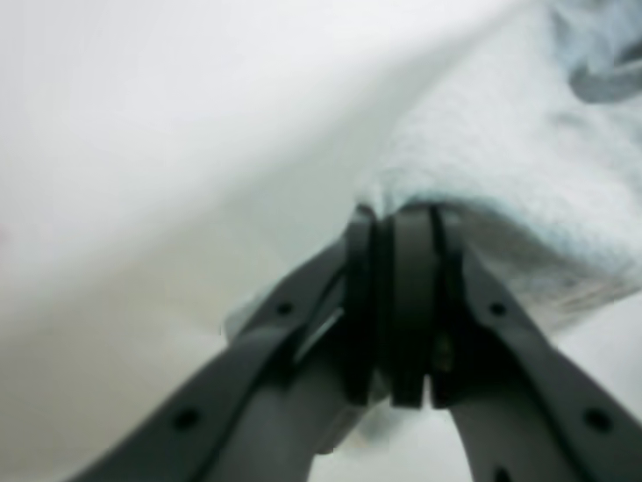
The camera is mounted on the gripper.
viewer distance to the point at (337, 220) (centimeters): 33
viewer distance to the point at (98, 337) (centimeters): 32
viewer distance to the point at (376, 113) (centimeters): 35
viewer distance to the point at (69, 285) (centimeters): 33
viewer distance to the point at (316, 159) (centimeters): 34
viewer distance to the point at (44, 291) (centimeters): 33
